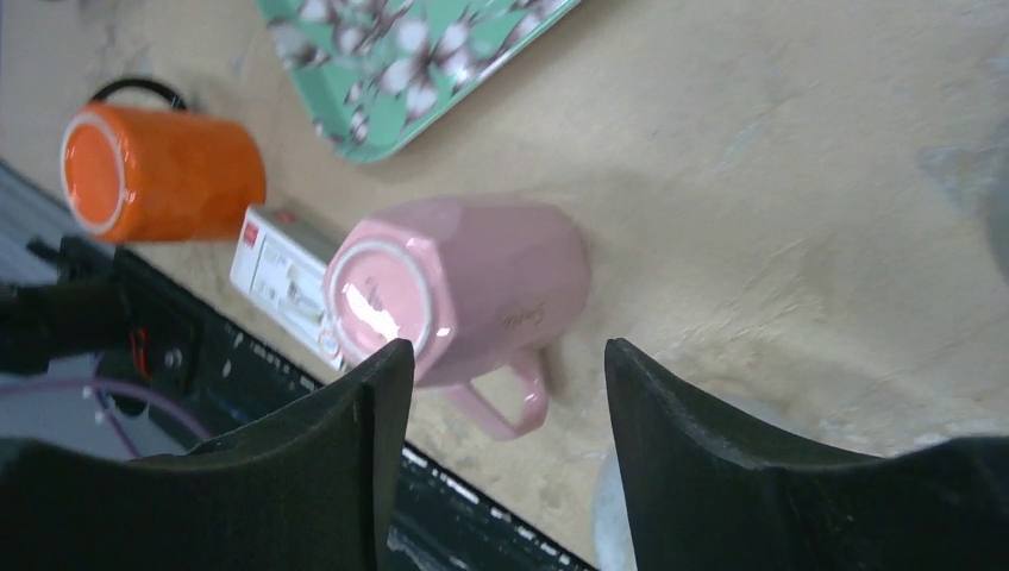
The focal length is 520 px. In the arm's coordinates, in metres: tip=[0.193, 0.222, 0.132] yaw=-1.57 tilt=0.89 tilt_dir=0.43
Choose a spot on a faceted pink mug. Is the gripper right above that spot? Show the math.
Faceted pink mug: pixel (457, 274)
Spot straight below the gripper: (626, 300)
Offset right in the picture: about -0.030 m
Offset up in the picture: about 0.019 m
Picture right, in the arm's axes = (cos(yaw), sin(yaw)) = (cos(-1.57), sin(-1.57)) = (0.001, -1.000)
Picture up, in the arm's axes = (-sin(yaw), cos(yaw)) = (1.000, 0.001)
Move = offset right * picture right + offset up * picture up = -0.030 * (0.001, -1.000) + 0.019 * (1.000, 0.001) = (0.019, 0.030) m
Goal = tip + move = (0.193, 0.222) + (0.019, 0.030) = (0.212, 0.252) m
Distance to move = sqrt(0.019^2 + 0.030^2) = 0.036 m
Lined up (within 0.02 m)? 0.036 >= 0.02, so no
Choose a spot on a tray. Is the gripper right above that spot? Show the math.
Tray: pixel (387, 58)
Spot straight below the gripper: (626, 300)
Offset right in the picture: about -0.138 m
Offset up in the picture: about 0.134 m
Picture right, in the arm's axes = (cos(yaw), sin(yaw)) = (cos(-1.57), sin(-1.57)) = (0.001, -1.000)
Picture up, in the arm's axes = (-sin(yaw), cos(yaw)) = (1.000, 0.001)
Move = offset right * picture right + offset up * picture up = -0.138 * (0.001, -1.000) + 0.134 * (1.000, 0.001) = (0.134, 0.138) m
Goal = tip + move = (0.193, 0.222) + (0.134, 0.138) = (0.327, 0.360) m
Distance to move = sqrt(0.134^2 + 0.138^2) = 0.192 m
Lined up (within 0.02 m)? 0.192 >= 0.02, so no
